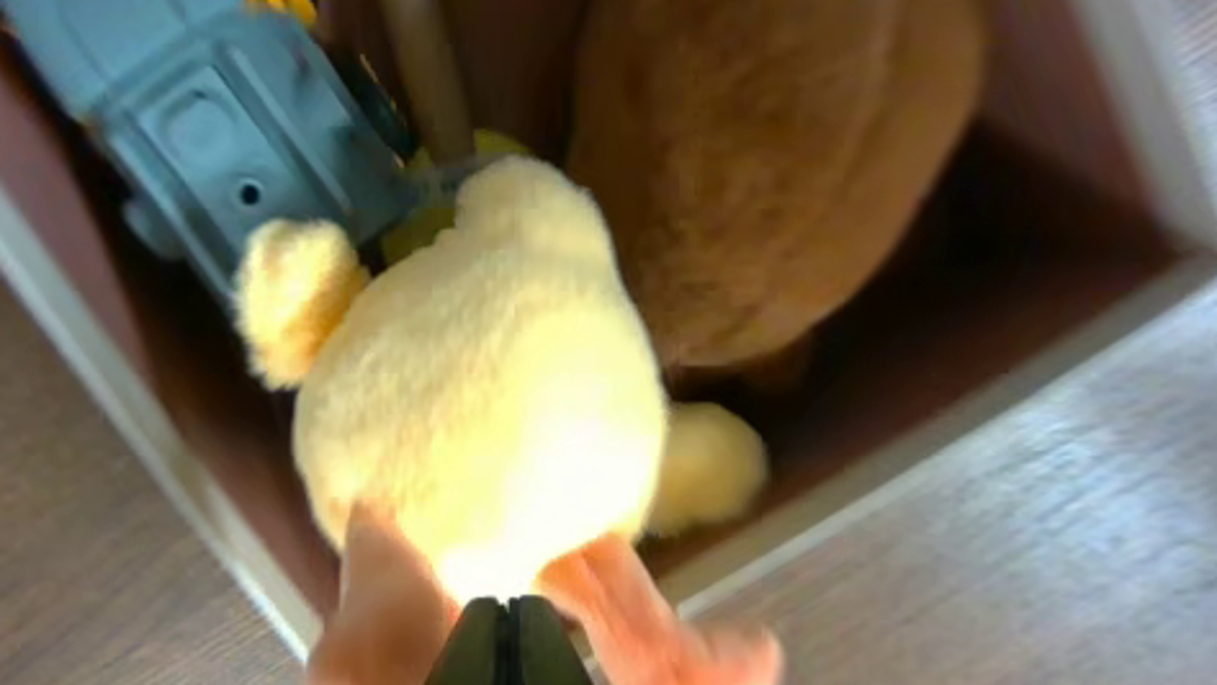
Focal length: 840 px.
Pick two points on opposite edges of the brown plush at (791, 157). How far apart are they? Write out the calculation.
True span ≈ 7.7 cm
Edges: (585, 36), (906, 225)
Apparent span = √((906 − 585)² + (225 − 36)²) = 373 px
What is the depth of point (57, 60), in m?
0.16
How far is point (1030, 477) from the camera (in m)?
0.26
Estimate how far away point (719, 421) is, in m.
0.18
